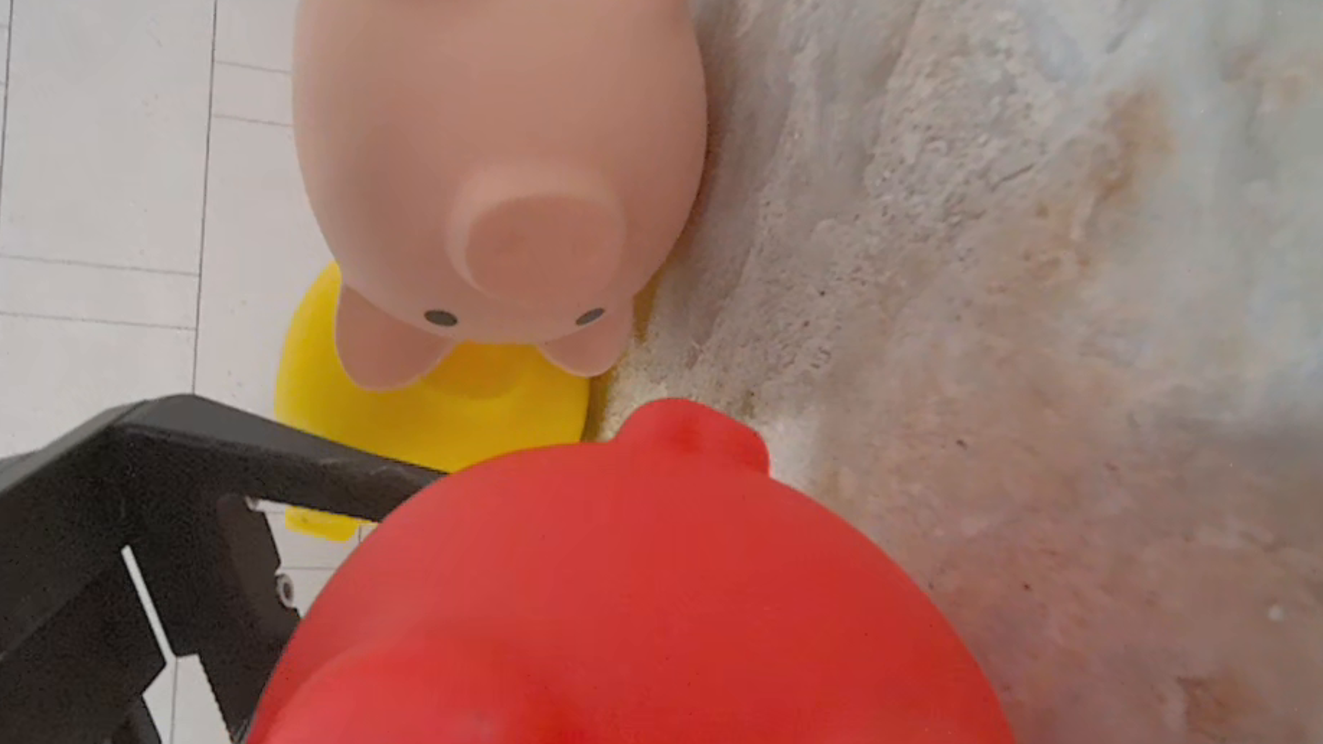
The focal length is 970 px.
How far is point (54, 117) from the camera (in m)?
0.708
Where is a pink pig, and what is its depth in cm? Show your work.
Pixel: (496, 75)
Endpoints: (294, 95), (704, 95)
Apparent size = 704 - 294 = 410 px
True size ≈ 9.2 cm
Depth = focal length * true size / apparent size = 970 * 9.2 / 410 = 21.8 cm
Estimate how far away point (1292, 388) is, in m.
0.100
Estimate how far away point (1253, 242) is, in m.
0.105
